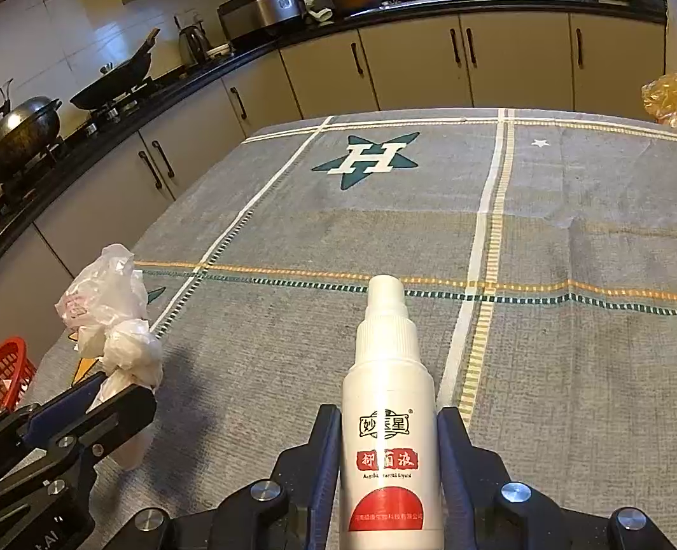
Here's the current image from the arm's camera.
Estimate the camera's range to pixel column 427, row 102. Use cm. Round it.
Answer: 132
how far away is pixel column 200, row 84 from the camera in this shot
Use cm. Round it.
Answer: 110
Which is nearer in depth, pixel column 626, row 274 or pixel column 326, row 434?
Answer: pixel column 326, row 434
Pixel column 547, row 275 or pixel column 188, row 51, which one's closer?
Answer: pixel column 547, row 275
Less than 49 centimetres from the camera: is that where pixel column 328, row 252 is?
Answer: Yes.
